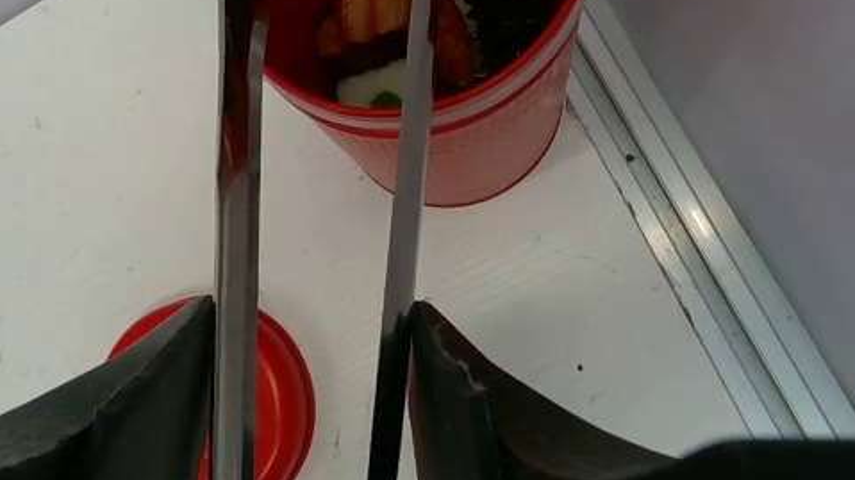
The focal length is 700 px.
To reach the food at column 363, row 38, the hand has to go right.
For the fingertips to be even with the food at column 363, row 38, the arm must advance 16.1 cm.
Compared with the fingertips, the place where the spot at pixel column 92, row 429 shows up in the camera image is lower.
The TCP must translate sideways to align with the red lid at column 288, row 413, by 1.8 cm left.
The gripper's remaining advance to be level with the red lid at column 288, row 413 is 5.9 cm.
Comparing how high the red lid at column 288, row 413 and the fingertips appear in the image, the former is lower.
